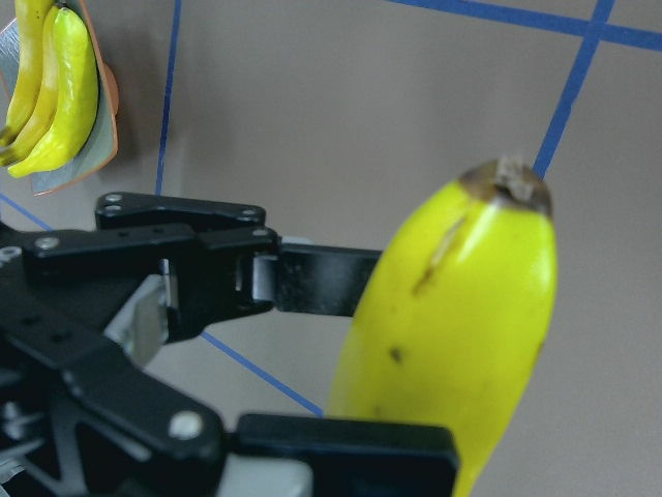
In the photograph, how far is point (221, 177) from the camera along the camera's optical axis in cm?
51.7

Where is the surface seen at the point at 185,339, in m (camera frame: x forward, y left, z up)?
(0.144, 0.044, -0.028)

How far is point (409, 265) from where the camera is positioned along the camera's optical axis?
0.101m

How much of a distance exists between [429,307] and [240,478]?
4.8cm

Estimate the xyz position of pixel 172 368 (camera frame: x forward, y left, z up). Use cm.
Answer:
(63.4, 21.1, -16.1)

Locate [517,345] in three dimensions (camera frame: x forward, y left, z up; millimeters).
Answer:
(94, -37, -19)

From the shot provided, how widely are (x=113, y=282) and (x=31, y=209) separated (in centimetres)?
76.6

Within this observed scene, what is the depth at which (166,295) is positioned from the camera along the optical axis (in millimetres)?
135

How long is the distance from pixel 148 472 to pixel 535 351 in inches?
3.02

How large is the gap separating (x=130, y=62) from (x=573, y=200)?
0.500m

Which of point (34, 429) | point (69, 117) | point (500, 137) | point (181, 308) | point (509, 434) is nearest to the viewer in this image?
point (34, 429)

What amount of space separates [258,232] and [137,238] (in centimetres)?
3.5

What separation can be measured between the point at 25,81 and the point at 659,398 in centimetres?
69.2

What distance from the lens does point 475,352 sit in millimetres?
95

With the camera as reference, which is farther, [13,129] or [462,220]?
[13,129]

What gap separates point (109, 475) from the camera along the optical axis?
0.082 m

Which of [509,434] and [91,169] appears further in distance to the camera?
[91,169]

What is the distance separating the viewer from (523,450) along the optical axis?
39.0cm

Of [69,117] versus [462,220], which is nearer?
[462,220]

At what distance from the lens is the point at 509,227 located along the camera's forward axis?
89 millimetres

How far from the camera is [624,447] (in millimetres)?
347

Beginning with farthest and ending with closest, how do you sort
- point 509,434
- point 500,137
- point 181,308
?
point 509,434 > point 500,137 > point 181,308

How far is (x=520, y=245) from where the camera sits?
89mm
